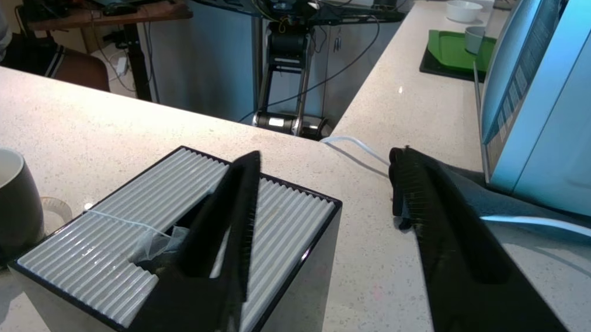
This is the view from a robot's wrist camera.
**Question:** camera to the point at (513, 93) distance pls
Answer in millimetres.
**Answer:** approximately 449 mm

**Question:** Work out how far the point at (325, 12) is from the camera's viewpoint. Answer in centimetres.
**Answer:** approximately 132.0 cm

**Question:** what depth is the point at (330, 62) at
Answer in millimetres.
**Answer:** approximately 1575 mm

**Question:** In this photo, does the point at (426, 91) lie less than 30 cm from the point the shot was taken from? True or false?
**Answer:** false

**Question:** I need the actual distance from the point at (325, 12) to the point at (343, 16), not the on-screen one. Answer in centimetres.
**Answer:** approximately 6.7 cm

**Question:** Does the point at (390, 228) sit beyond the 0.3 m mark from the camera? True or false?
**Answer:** true

